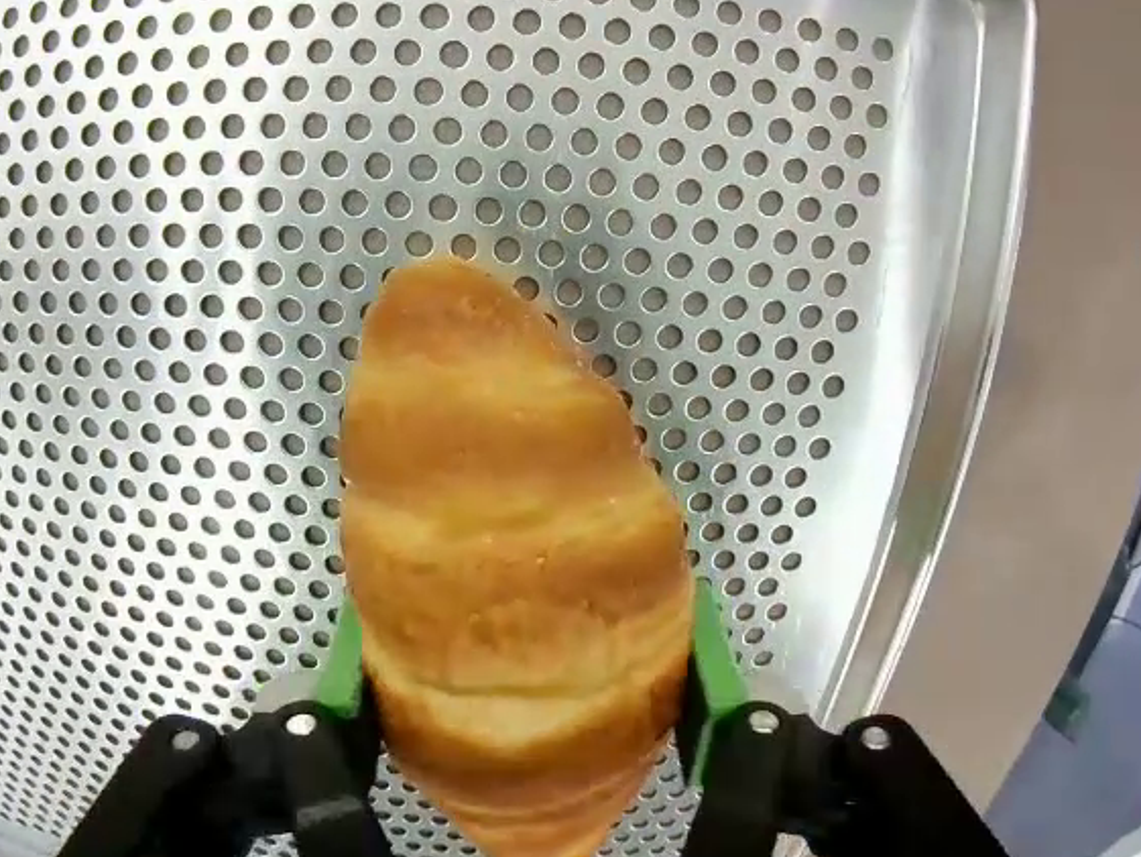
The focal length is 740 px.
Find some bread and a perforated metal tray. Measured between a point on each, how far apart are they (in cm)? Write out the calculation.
Bread: at (517, 566), depth ≈ 10.1 cm
Perforated metal tray: at (731, 135), depth ≈ 12.6 cm
Gap across the image ≈ 8.2 cm
Depth gap = 12.6 − 10.1 = 2.5 cm
Distance = √(gap across the image² + depth gap²) = √(8.2² + 2.5²) = 8.6 cm
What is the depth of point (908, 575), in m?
0.15
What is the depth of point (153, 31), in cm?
11.7
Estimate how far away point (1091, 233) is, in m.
0.13
